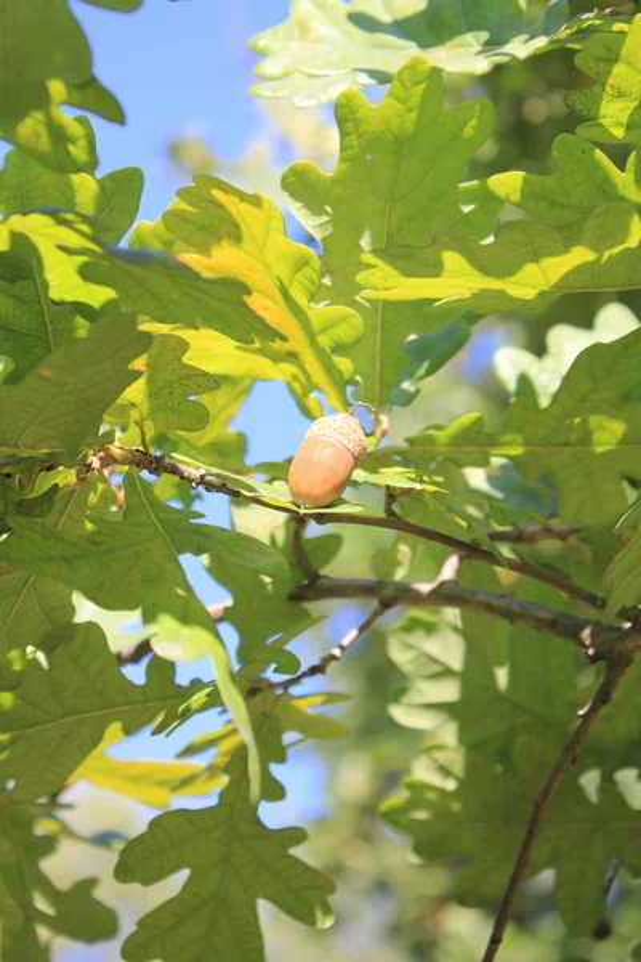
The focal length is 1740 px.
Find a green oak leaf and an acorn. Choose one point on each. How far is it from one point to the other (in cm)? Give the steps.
Green oak leaf: pixel (388, 202), depth ≈ 49.1 cm
Acorn: pixel (327, 459), depth ≈ 44.7 cm
Difference in the image plane ≈ 7.5 cm
Depth difference = 49.1 − 44.7 = 4.4 cm
Distance = √(difference in the image plane² + depth difference²) = √(7.5² + 4.4²) = 8.7 cm
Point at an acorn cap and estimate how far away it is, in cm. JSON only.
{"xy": [342, 433], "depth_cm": 45.8}
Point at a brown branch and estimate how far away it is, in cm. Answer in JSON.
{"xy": [338, 517], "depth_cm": 45.0}
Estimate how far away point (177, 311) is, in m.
0.407
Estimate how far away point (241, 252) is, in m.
0.449
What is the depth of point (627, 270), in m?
0.427
